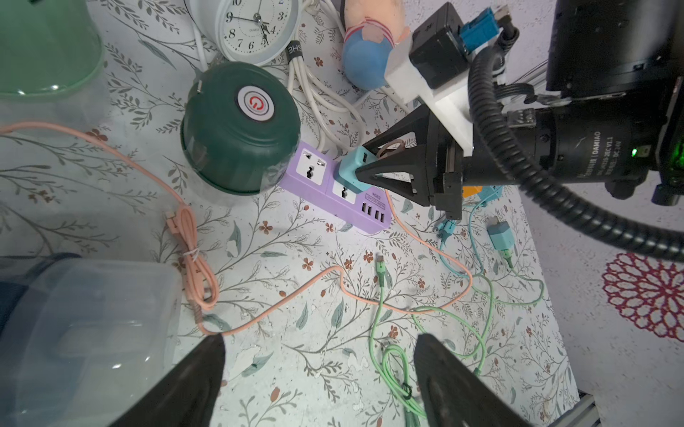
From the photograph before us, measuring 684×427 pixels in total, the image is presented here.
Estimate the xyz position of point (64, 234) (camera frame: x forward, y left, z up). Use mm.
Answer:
(179, 195, -16)

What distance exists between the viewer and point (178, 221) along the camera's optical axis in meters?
0.214

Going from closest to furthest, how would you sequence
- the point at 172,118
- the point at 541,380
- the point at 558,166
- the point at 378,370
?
the point at 558,166, the point at 172,118, the point at 378,370, the point at 541,380

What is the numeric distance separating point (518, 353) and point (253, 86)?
22.32 inches

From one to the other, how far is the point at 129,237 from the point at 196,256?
5.2 cm

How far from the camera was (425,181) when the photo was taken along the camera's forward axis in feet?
0.687

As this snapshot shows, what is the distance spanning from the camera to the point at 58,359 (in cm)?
10.6

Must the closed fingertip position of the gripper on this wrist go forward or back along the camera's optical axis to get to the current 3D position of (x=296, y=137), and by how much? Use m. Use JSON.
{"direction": "forward", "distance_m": 0.092}

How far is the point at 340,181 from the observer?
282mm

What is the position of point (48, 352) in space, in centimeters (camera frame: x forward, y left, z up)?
(10.5, 12.2, -5.8)

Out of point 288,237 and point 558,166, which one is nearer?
point 558,166

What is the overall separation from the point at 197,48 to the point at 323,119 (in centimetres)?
15.8

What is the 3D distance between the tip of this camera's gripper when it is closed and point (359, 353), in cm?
20.7

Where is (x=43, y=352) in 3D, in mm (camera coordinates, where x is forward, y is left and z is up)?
(104, 123, -58)

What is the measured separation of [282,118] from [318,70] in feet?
0.724

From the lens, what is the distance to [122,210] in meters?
0.200

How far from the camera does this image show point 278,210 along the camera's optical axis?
26.8 cm

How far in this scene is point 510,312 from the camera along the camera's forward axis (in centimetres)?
44.3

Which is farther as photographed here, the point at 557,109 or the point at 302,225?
the point at 302,225

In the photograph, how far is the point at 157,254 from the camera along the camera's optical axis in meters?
0.204

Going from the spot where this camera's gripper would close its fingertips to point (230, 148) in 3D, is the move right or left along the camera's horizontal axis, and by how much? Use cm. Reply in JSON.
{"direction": "left", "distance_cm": 6.4}

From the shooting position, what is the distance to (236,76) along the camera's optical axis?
0.562 ft

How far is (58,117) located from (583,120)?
1.176 feet

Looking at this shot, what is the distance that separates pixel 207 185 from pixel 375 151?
179 mm

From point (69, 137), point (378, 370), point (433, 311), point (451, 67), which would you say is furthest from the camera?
point (433, 311)

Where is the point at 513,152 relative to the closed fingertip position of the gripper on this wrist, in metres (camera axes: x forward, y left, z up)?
(-0.009, -0.068, 0.070)

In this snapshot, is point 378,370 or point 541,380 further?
point 541,380
